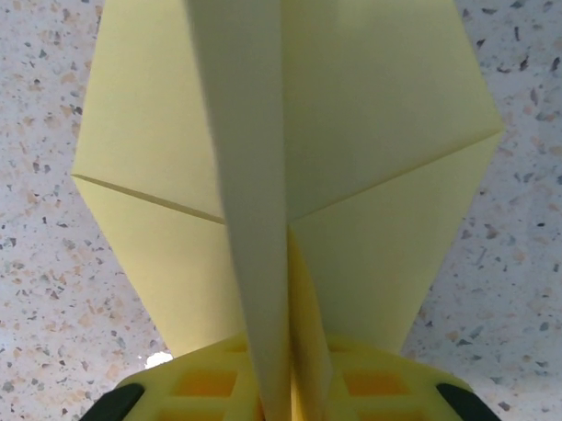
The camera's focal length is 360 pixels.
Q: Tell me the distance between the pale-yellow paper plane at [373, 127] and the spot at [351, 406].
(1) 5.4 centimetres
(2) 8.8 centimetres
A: (1) 5.4 centimetres
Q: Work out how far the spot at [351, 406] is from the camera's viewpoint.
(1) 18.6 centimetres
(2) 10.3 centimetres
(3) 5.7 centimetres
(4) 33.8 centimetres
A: (3) 5.7 centimetres
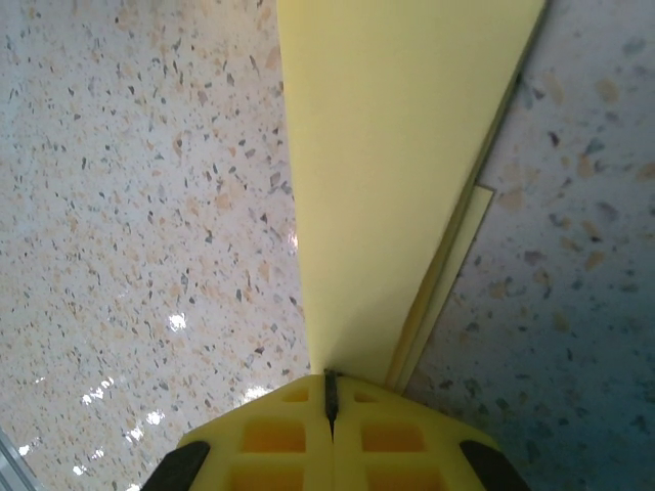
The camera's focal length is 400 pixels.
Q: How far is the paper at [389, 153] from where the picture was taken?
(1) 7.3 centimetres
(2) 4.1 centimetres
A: (1) 7.3 centimetres
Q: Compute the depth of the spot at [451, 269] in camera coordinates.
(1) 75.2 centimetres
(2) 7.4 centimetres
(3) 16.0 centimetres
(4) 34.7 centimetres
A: (2) 7.4 centimetres
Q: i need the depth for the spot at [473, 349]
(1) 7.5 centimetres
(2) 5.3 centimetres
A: (1) 7.5 centimetres
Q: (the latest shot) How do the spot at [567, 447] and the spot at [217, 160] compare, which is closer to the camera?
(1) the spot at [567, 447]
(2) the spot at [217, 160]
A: (1) the spot at [567, 447]
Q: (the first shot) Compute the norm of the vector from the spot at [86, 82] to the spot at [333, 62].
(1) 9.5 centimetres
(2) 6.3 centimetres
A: (2) 6.3 centimetres
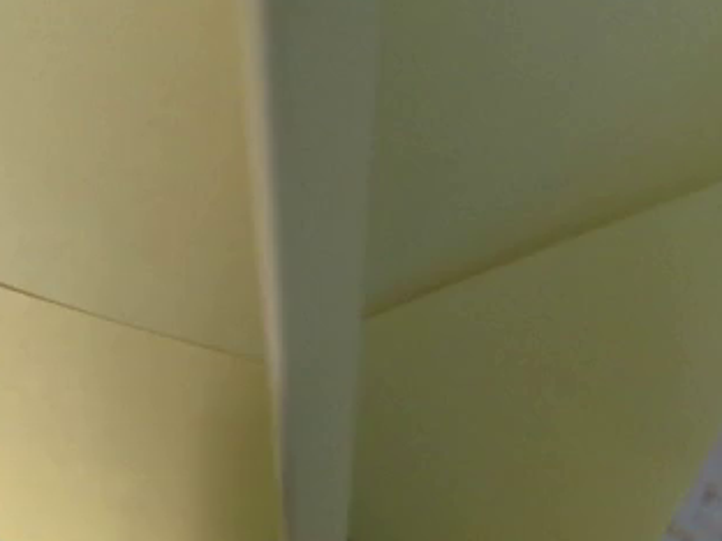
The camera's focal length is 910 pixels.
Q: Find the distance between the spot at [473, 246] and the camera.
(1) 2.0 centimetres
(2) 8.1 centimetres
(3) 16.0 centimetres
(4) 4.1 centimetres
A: (2) 8.1 centimetres
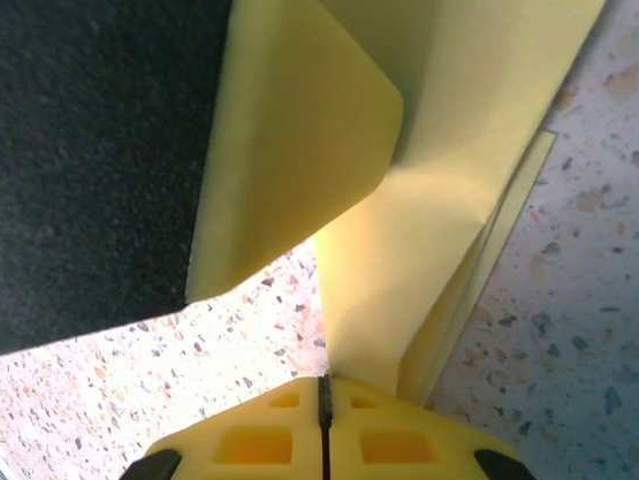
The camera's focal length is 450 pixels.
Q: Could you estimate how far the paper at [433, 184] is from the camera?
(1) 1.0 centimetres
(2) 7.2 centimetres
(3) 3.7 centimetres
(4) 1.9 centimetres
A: (2) 7.2 centimetres
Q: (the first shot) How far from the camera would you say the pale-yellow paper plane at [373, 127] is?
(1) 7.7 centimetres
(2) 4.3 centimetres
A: (1) 7.7 centimetres
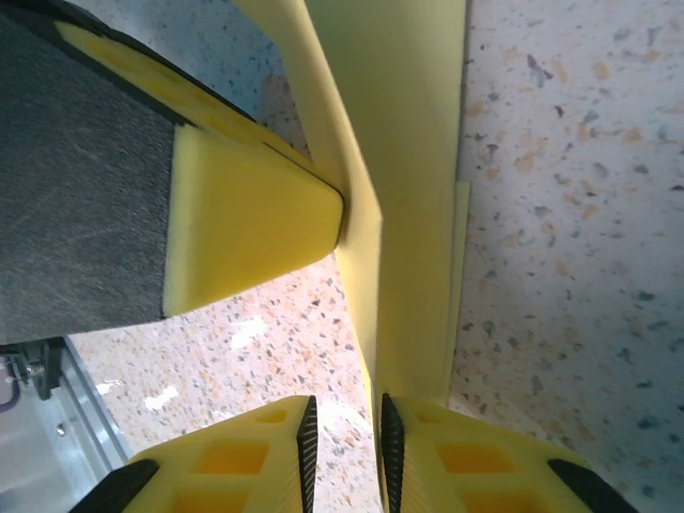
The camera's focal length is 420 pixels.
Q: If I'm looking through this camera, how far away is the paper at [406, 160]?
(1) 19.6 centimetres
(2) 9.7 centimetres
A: (2) 9.7 centimetres
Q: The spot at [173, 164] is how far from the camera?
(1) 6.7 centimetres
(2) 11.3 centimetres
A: (1) 6.7 centimetres
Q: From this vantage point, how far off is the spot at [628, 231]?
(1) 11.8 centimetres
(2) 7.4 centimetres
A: (2) 7.4 centimetres
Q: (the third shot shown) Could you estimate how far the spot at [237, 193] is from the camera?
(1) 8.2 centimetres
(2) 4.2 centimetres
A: (1) 8.2 centimetres
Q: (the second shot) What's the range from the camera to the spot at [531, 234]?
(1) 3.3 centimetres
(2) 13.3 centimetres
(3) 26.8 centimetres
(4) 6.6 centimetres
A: (4) 6.6 centimetres
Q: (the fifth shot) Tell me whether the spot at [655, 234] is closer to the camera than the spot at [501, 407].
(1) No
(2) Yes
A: (2) Yes
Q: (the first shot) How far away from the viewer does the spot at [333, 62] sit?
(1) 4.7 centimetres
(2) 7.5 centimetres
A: (2) 7.5 centimetres
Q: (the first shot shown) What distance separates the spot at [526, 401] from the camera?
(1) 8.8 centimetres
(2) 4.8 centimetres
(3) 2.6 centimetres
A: (1) 8.8 centimetres
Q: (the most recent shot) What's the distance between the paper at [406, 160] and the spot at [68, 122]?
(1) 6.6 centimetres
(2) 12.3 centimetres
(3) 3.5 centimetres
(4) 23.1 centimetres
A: (1) 6.6 centimetres
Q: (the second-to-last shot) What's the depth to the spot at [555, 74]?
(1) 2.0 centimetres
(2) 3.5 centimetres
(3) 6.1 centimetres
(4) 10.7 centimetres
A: (3) 6.1 centimetres
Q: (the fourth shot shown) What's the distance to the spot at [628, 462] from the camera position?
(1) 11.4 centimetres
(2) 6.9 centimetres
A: (2) 6.9 centimetres
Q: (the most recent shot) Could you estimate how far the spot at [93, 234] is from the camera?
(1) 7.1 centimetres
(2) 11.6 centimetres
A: (1) 7.1 centimetres
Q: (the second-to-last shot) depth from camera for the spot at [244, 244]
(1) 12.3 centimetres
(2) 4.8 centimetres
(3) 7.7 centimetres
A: (2) 4.8 centimetres
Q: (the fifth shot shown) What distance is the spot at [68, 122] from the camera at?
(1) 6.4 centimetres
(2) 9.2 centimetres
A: (1) 6.4 centimetres
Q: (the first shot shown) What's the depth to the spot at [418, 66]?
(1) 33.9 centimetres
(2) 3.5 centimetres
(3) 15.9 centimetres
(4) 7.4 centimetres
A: (4) 7.4 centimetres
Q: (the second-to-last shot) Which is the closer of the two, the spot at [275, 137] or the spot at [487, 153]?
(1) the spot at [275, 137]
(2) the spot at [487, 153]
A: (1) the spot at [275, 137]
